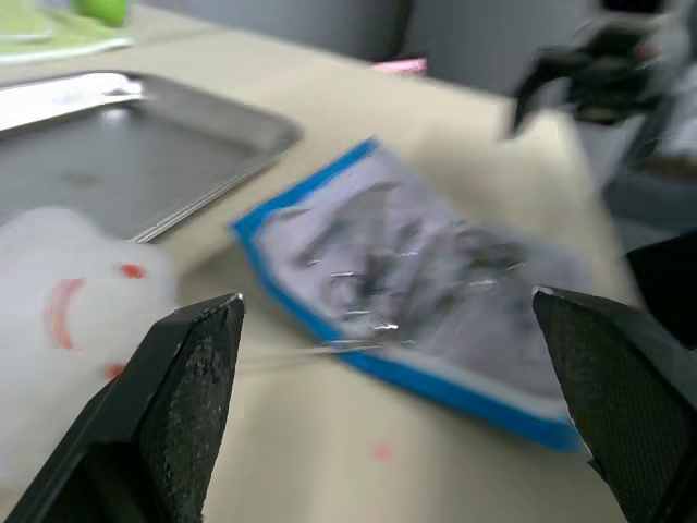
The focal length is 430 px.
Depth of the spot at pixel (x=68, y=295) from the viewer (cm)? Somewhere near 13.9 centimetres.
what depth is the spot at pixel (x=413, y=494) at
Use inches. 6.0 inches or so.
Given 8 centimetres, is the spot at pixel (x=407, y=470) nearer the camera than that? no
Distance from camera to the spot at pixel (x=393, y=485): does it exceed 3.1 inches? yes
